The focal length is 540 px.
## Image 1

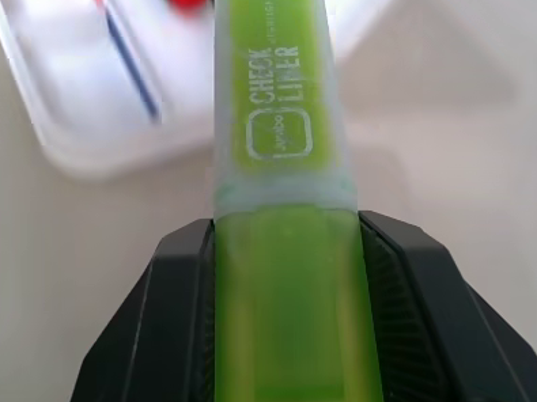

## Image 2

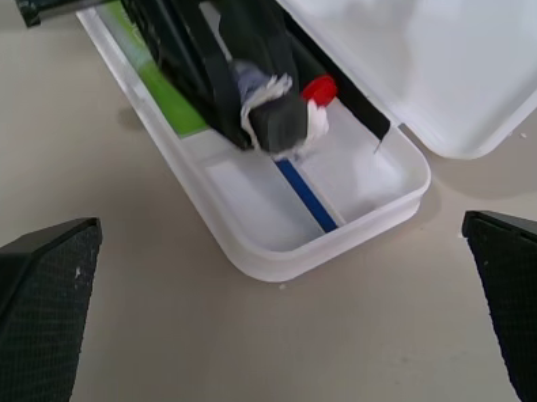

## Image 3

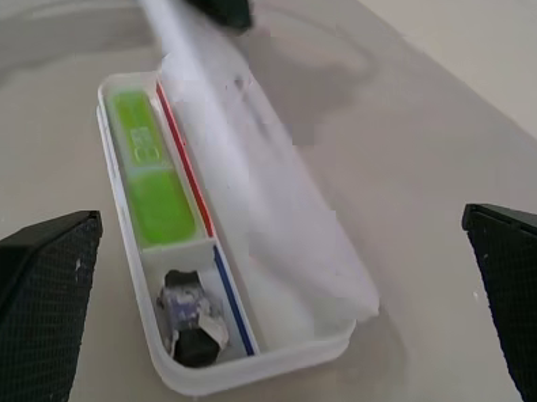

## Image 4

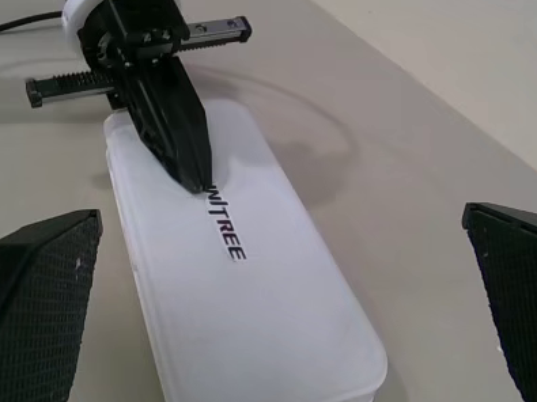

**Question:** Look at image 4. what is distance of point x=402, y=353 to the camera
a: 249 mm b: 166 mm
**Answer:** a

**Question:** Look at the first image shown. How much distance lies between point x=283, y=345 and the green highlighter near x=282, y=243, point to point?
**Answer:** 16 mm

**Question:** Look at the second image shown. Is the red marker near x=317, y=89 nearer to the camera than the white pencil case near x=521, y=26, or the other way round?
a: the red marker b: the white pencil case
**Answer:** b

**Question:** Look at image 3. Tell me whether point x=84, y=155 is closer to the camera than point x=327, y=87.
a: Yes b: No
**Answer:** a

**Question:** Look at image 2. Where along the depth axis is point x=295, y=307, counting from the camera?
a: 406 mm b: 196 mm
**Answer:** b

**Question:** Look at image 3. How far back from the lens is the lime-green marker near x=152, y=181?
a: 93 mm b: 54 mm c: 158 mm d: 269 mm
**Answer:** d

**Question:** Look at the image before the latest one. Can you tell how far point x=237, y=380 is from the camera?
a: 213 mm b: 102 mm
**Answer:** a

